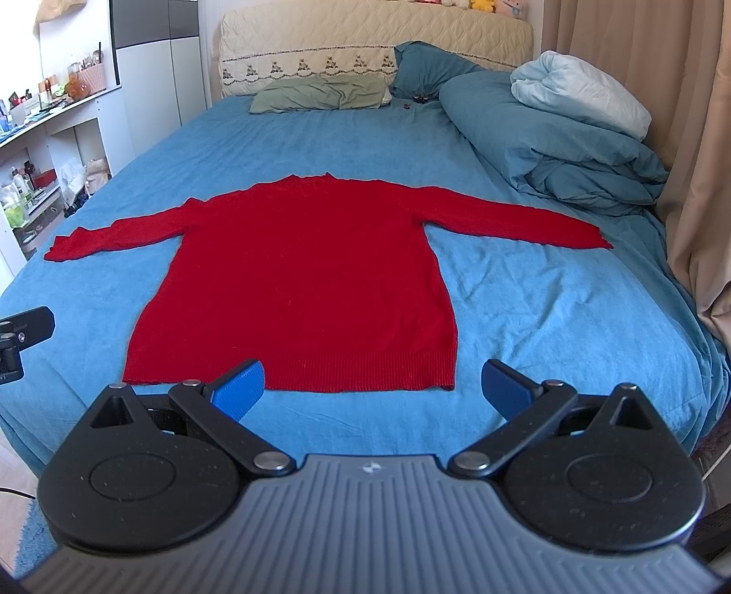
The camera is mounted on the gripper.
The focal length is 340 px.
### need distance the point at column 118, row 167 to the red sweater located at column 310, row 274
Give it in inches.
47.0 in or so.

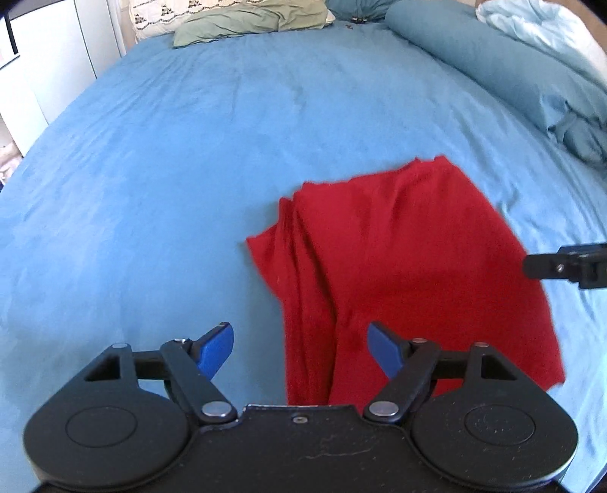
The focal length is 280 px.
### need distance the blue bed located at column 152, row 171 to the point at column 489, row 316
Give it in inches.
15.8 in or so.

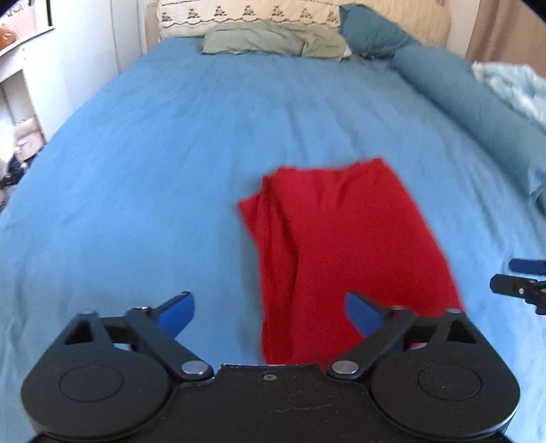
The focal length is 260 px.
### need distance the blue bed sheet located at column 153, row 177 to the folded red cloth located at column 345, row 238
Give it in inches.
11.0 in or so.

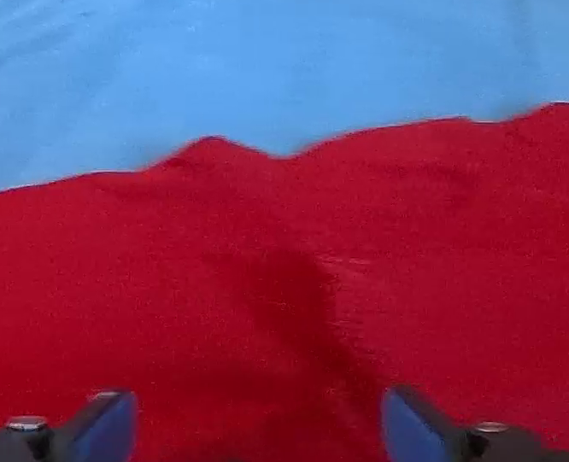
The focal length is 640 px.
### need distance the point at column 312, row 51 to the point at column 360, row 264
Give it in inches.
5.8 in or so.

